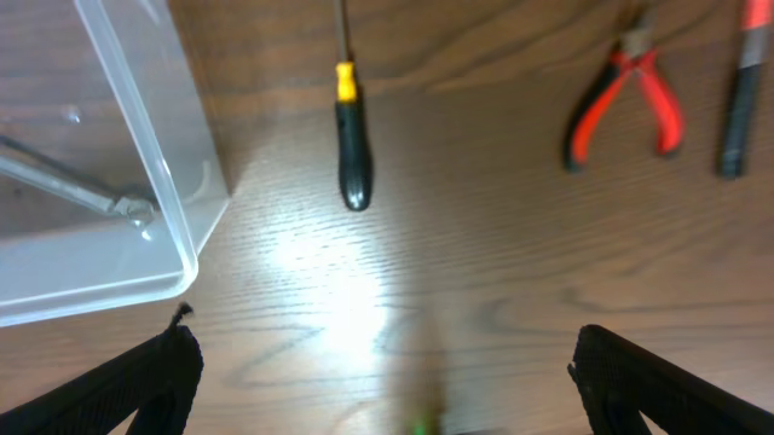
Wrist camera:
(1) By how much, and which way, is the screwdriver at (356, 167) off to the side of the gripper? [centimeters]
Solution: 1.9 to the left
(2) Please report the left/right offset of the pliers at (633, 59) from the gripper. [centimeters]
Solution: 16.0 to the right
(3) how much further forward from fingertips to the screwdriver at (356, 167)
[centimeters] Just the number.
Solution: 18.1
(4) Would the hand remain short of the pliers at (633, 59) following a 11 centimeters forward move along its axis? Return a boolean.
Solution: True
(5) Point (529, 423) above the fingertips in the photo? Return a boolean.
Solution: False
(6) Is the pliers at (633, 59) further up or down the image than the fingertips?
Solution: Up
